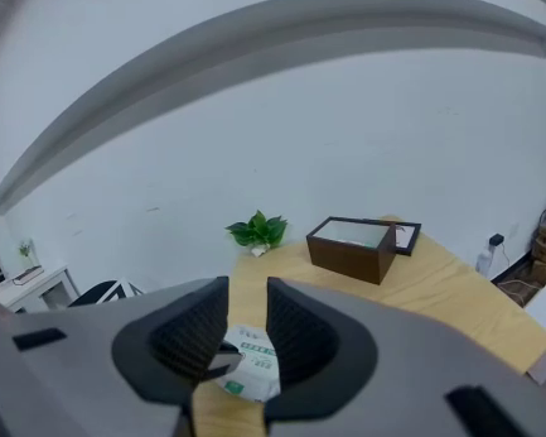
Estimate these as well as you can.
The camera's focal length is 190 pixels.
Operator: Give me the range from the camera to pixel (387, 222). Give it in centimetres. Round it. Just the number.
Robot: 48
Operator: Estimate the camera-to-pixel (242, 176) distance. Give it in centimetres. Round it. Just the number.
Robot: 66
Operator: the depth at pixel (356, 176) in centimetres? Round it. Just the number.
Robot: 65
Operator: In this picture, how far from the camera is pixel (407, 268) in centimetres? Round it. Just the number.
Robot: 44
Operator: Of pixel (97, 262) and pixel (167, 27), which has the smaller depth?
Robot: pixel (167, 27)
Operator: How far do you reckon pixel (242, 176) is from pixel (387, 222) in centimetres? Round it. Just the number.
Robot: 48
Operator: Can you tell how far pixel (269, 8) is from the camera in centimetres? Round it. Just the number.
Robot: 35
